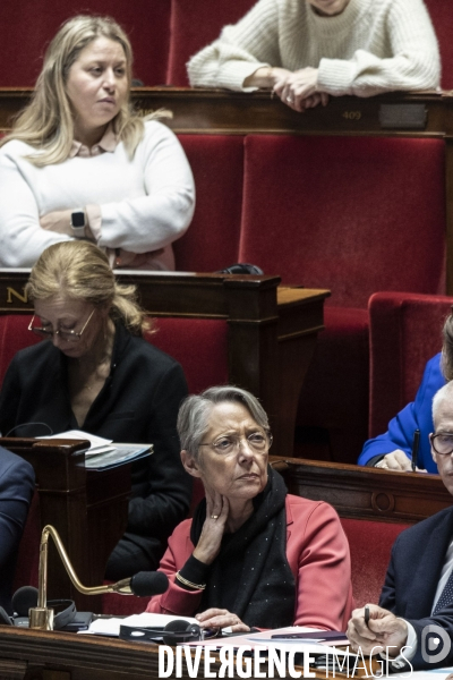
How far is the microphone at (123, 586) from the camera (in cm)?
1292.3
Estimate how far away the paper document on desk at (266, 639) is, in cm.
1279.8
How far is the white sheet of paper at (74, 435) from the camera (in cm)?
1391.1
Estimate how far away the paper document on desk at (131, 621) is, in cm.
1299.2
